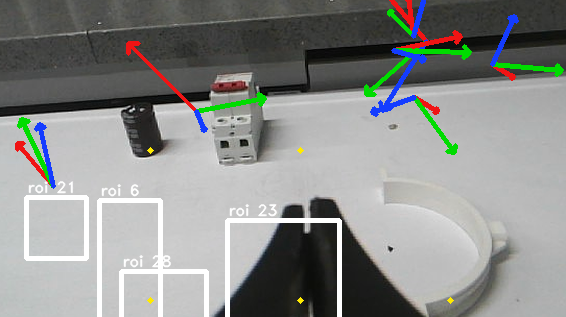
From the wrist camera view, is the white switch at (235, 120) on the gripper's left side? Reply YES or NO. YES.
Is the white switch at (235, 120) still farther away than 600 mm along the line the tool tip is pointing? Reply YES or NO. NO.
